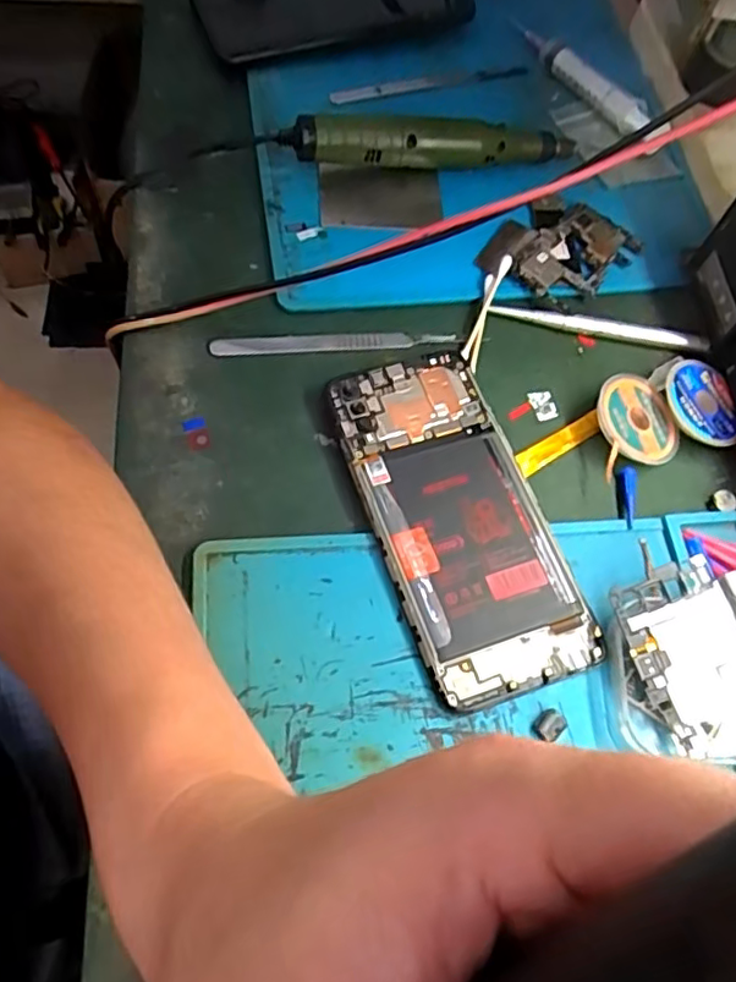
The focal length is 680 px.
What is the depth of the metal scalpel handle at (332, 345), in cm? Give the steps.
Edge pixels: (207, 349), (457, 339)
True size parallel to the image plane ≈ 12.3 cm
Size in pixels = sqrt((457 - 207)^2 + (349 - 339)^2) = 250 px
Depth = focal length * true size / size in pixels = 680 * 12.3 / 250 = 33.5 cm
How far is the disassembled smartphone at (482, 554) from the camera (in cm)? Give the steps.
Edge pixels: (398, 360), (528, 690)
True size parallel to the image plane ≈ 15.3 cm
Size in pixels = sqrt((528 - 398)^2 + (690 - 360)^2) = 355 px
Depth = focal length * true size / size in pixels = 680 * 15.3 / 355 = 29.3 cm
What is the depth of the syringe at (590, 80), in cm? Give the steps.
Edge pixels: (516, 22), (639, 131)
True size parallel to the image plane ≈ 10.0 cm
Size in pixels = sqrt((639 - 516)^2 + (131 - 22)^2) = 164 px
Depth = focal length * true size / size in pixels = 680 * 10.0 / 164 = 41.5 cm
